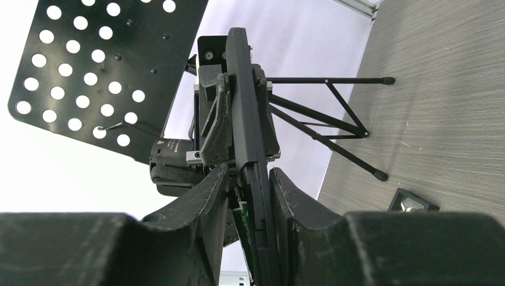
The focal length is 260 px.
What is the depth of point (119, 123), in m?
0.463
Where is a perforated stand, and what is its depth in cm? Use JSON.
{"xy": [149, 32], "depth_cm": 45.4}
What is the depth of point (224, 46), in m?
0.273
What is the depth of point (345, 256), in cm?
3.9
